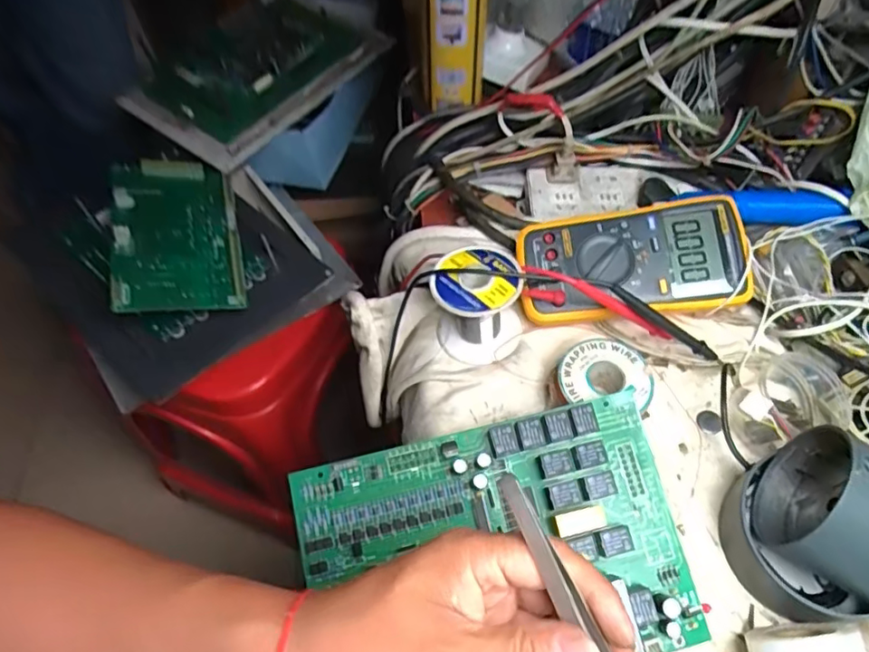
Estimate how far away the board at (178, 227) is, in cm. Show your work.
Opposite edges: (178, 160), (178, 311)
True size ≈ 16.1 cm
Size in pixels = 311 − 160 = 151 px
Focal length ≈ 570 px
Distance = focal length × true size ÷ size in pixels = 570 × 16.1 ÷ 151 = 60.8 cm
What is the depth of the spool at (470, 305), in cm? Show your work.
Opposite edges: (475, 245), (475, 366)
True size ≈ 8.9 cm
Size in pixels = 366 − 245 = 121 px
Distance = focal length × true size ÷ size in pixels = 570 × 8.9 ÷ 121 = 41.9 cm
